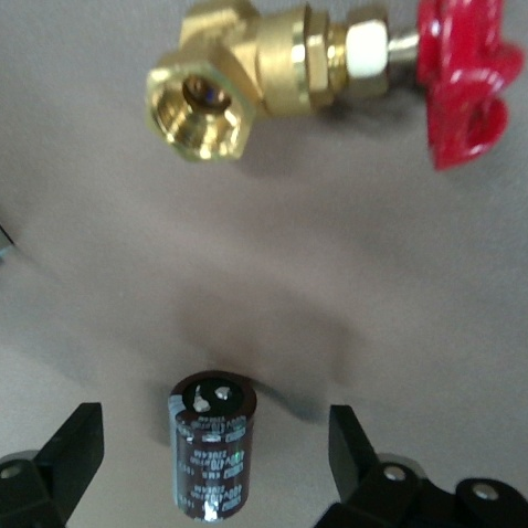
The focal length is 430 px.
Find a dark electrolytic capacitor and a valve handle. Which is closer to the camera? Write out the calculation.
Dark electrolytic capacitor: at (212, 403), depth ~ 14.6 cm
Valve handle: at (465, 63), depth ~ 6.8 cm
Compare the depths: 6.8 < 14.6
Closer: valve handle
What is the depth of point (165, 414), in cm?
17.7
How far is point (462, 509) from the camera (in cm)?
9.6
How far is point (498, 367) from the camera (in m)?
0.14
